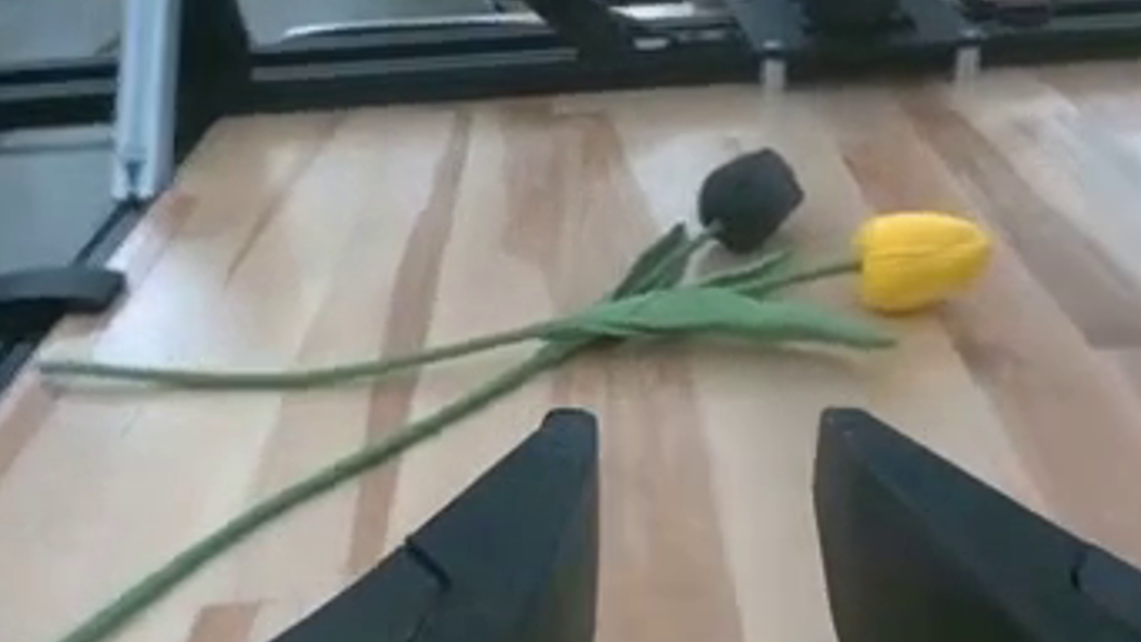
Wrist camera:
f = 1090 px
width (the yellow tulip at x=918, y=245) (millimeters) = 43
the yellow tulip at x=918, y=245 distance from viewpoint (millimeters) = 366
